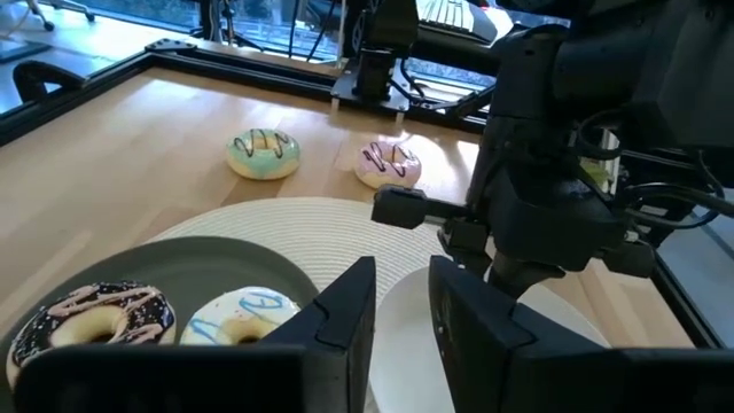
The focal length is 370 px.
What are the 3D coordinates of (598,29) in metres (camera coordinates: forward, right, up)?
(0.182, 0.113, 0.090)

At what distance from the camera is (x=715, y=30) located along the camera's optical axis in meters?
0.14

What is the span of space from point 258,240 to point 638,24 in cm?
31.0

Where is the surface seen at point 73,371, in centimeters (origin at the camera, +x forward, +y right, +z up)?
(3.4, -2.7, -1.5)

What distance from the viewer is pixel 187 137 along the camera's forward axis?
0.47m

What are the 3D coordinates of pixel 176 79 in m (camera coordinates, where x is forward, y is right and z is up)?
(0.581, -0.307, 0.206)

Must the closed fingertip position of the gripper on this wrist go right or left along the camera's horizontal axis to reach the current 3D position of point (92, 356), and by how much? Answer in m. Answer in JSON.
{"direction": "left", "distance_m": 0.036}

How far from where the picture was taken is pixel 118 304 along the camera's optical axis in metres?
0.24

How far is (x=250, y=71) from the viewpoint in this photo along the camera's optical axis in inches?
24.38

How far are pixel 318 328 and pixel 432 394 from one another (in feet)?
0.75

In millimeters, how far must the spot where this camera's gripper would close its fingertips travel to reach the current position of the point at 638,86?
133

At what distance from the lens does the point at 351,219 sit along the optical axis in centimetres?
39.3

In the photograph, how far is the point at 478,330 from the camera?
0.231ft

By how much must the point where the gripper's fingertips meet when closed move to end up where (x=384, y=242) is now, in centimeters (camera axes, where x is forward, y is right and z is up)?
(26.5, 0.4, -1.3)

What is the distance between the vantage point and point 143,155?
0.42m

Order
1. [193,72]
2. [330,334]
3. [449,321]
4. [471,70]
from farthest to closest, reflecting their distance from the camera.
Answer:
1. [471,70]
2. [193,72]
3. [449,321]
4. [330,334]

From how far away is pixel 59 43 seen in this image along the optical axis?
2658mm

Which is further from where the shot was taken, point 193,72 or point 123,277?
point 193,72

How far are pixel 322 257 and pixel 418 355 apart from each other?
0.12 meters

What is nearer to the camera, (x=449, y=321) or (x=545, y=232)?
(x=449, y=321)

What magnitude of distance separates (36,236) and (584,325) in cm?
46.4

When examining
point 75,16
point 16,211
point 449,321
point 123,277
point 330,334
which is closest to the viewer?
point 330,334

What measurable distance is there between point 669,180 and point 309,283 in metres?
0.67

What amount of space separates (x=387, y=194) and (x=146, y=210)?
253mm

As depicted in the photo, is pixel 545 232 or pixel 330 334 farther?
pixel 545 232

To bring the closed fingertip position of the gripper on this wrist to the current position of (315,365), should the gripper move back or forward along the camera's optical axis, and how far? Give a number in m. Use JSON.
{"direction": "back", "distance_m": 0.074}

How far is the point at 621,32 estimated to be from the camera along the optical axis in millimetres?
167
